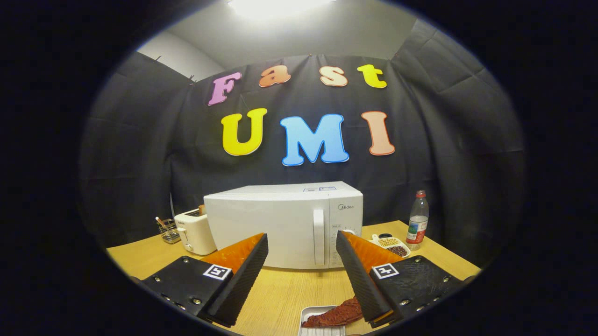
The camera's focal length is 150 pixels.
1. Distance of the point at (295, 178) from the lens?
Approximately 31.0 inches
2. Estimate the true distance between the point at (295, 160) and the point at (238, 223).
Approximately 20.4 inches
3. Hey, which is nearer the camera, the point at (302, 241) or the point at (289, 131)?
The point at (302, 241)
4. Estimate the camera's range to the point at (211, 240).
Approximately 15.7 inches
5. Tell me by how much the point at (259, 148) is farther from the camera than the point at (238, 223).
Approximately 18.9 inches
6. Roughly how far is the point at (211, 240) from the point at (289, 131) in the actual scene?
Approximately 27.4 inches
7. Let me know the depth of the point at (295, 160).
Approximately 31.0 inches
